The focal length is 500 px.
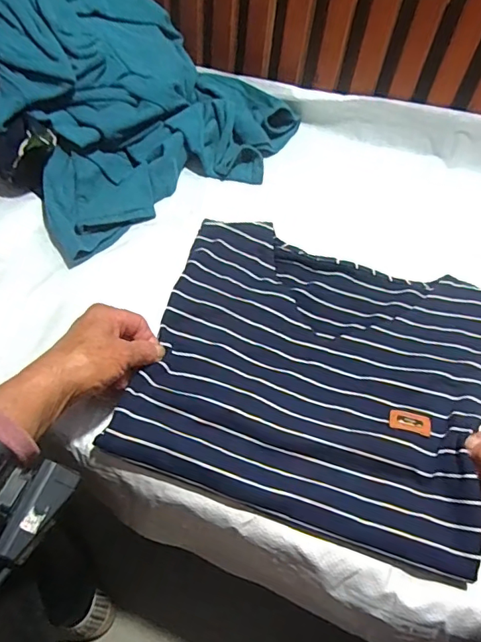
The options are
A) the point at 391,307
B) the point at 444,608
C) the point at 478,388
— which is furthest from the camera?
the point at 391,307

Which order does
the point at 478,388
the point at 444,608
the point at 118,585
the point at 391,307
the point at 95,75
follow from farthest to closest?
1. the point at 118,585
2. the point at 95,75
3. the point at 391,307
4. the point at 478,388
5. the point at 444,608

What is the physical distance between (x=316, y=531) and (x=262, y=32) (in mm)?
546

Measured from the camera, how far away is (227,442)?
42.0 centimetres

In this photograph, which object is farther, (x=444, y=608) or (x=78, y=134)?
(x=78, y=134)

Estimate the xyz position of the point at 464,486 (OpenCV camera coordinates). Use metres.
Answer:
(0.178, 0.132, 0.391)

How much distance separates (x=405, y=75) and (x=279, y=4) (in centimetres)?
16.4

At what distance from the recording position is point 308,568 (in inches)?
15.93

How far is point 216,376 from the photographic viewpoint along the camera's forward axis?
45.9 cm

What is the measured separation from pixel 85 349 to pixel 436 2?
48.3 cm

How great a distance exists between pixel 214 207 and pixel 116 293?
158mm

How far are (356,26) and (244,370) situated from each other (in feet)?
1.300

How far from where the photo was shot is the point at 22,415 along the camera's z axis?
0.343 m

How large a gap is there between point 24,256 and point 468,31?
510 millimetres

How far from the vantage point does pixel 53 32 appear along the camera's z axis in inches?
20.84

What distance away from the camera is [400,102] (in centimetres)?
59.1

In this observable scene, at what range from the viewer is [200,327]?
18.95 inches

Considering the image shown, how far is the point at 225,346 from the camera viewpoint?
1.556 ft

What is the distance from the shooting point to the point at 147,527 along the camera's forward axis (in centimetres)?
48.5

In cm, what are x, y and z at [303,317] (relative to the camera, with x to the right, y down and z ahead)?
(6.2, -0.3, 49.7)

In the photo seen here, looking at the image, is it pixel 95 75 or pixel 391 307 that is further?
pixel 95 75

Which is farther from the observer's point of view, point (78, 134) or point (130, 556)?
point (130, 556)

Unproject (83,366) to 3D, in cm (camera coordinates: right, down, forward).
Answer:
(-11.9, 3.5, 37.2)
